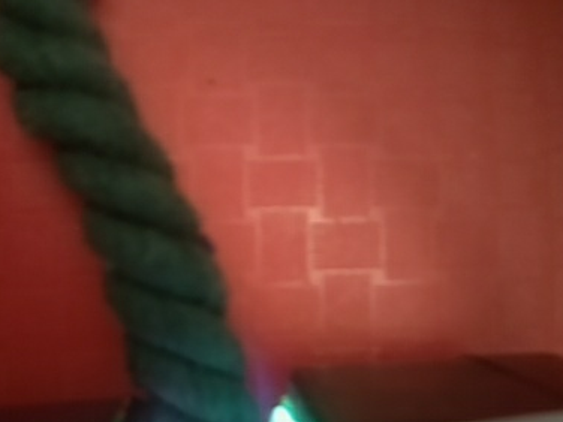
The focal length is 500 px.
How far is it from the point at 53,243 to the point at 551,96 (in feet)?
0.232

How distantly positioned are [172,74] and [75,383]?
0.134ft

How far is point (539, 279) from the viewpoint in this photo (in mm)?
70

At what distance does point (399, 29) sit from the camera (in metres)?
0.070

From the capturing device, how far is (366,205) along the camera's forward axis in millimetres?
66

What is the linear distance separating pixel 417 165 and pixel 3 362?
0.193 ft

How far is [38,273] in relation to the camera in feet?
0.188

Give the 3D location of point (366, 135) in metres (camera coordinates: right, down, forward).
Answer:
(0.011, -0.010, 0.067)

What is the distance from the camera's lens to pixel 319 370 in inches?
2.43

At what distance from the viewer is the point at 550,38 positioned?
2.92 inches

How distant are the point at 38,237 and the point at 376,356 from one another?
0.046m

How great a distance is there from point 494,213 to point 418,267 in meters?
0.013

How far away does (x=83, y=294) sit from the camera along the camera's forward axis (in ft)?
0.192

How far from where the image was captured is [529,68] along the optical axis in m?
0.073

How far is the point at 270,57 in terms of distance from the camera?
0.066m

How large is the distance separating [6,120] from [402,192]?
0.051 m

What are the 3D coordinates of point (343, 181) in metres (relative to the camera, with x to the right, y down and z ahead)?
(0.008, -0.004, 0.066)

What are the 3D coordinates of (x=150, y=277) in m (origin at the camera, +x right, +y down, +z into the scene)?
(-0.015, 0.008, 0.057)
